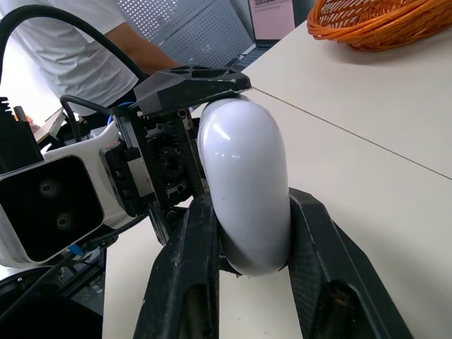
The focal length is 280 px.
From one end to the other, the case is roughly 57 millimetres.
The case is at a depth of 68 millimetres.
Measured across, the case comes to 21 millimetres.
